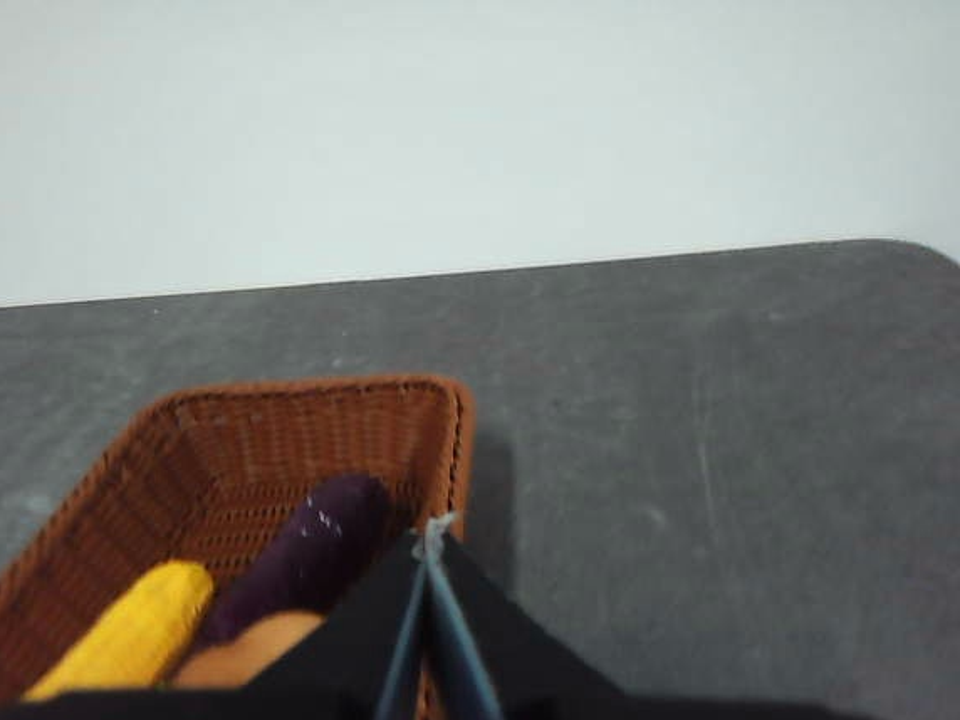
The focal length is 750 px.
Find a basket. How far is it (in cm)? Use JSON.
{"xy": [306, 420], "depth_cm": 44.7}
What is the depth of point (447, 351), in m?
0.610
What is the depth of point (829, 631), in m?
0.333
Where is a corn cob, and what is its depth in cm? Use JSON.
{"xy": [130, 631], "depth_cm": 30.1}
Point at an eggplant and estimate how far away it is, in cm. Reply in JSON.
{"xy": [306, 542], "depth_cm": 34.0}
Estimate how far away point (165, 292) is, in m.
0.788
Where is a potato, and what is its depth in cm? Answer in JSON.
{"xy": [249, 646], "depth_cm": 26.4}
